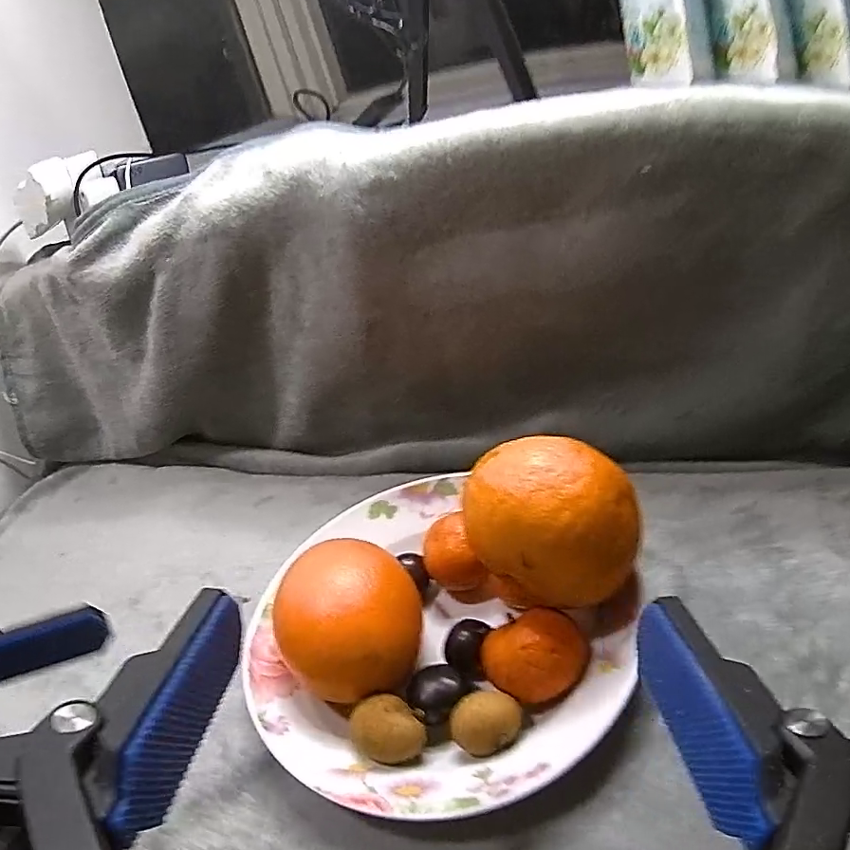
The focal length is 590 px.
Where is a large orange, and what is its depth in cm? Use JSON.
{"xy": [343, 605], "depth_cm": 21.8}
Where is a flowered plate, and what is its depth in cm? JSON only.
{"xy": [301, 729], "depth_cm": 21.8}
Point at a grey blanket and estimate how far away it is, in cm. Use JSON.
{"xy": [723, 271], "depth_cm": 24.0}
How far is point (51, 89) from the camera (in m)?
0.477
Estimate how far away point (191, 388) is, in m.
0.390
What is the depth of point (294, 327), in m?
0.344
